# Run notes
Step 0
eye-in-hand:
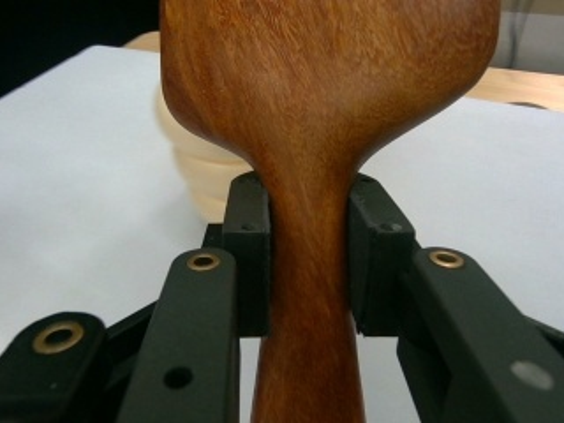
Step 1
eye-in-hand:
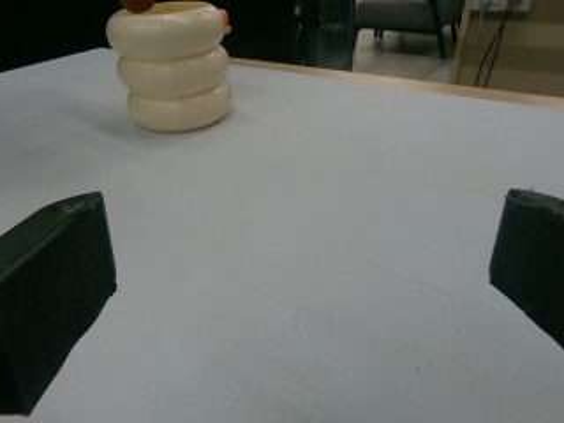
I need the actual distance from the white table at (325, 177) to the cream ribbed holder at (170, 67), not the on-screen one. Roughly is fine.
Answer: 16 cm.
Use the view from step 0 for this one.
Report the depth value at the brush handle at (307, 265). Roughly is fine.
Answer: 9 cm.
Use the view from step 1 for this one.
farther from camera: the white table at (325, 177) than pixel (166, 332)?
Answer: Yes.
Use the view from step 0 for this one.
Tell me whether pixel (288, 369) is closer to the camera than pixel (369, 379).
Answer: Yes.
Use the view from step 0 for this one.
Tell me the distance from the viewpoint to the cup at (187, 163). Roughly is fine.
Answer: 22 cm.
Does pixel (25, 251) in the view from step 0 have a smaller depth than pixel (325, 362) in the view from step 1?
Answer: No.
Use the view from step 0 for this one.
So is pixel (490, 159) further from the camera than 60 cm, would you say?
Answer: No.
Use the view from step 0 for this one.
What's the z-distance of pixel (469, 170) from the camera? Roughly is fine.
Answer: 28 cm.
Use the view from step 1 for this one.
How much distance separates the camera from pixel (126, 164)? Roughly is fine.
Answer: 31 cm.
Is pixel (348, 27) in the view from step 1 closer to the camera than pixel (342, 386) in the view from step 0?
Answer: No.
